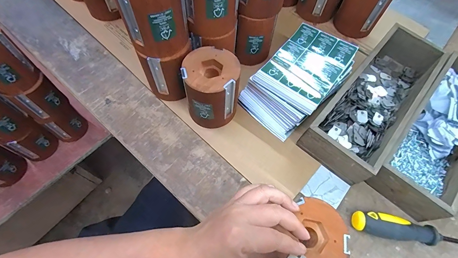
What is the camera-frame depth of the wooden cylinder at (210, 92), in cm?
37.1
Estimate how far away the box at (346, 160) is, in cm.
40.0
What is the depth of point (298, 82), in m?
0.379
